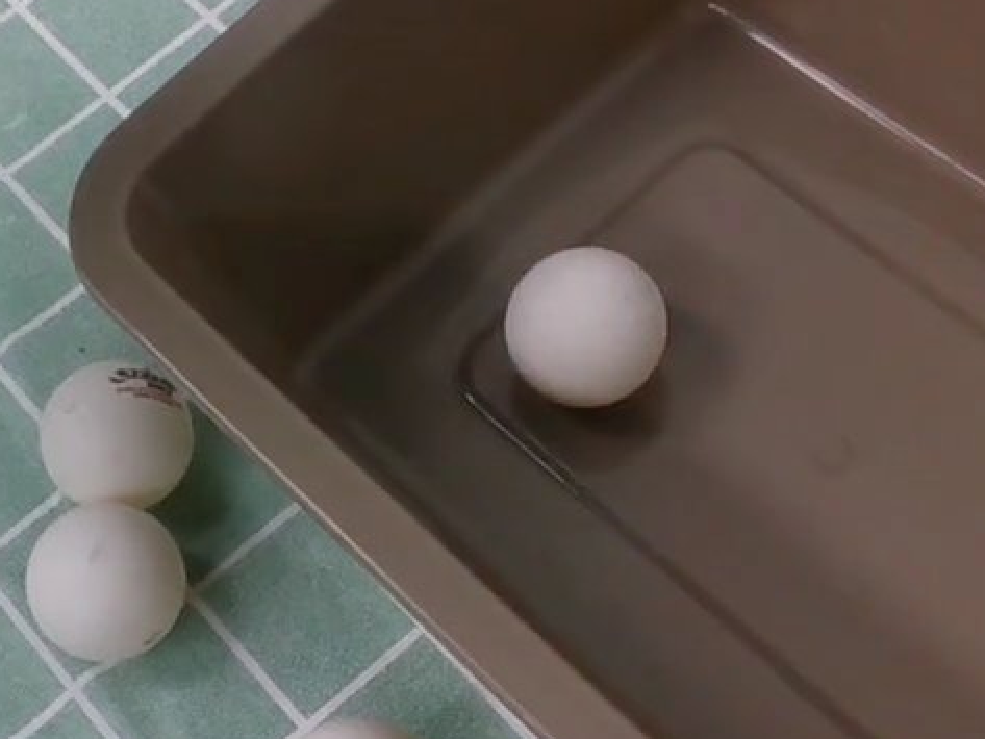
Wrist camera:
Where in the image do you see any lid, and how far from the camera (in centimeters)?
I'd need a view that shows the lid, and this one doesn't.
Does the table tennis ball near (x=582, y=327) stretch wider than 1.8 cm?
yes
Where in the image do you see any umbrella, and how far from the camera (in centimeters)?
No umbrella in view, so I can't say.
